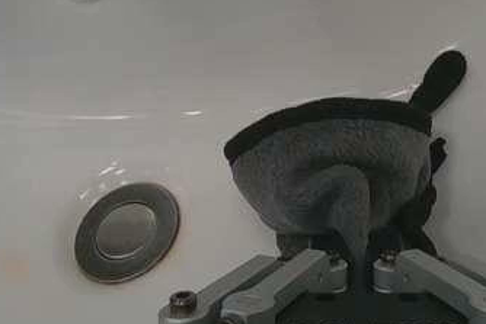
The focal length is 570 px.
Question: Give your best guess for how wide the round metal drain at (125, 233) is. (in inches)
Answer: 2.4

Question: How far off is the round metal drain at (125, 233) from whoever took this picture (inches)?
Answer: 12.0

